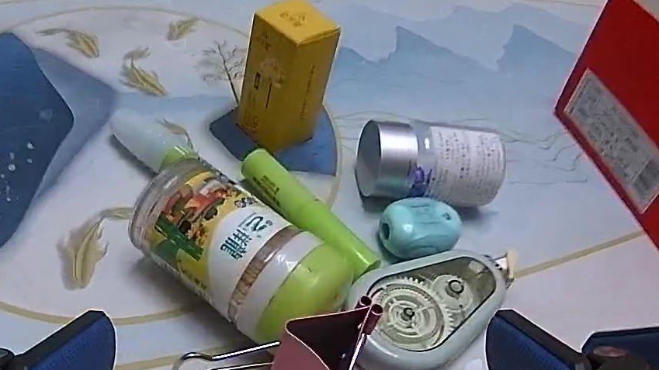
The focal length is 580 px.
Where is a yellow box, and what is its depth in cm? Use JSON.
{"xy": [293, 39], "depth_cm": 26.4}
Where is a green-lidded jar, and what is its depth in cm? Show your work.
Location: (262, 271)
Endpoints: (205, 299), (269, 207)
Apparent size = √((269 - 205)² + (299 - 207)²) = 112 px
Real size ≈ 4.2 cm
Distance = focal length × real size / apparent size = 580 × 4.2 / 112 = 21.8 cm
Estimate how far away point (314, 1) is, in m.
0.450
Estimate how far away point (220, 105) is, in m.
0.332
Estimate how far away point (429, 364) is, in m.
0.219
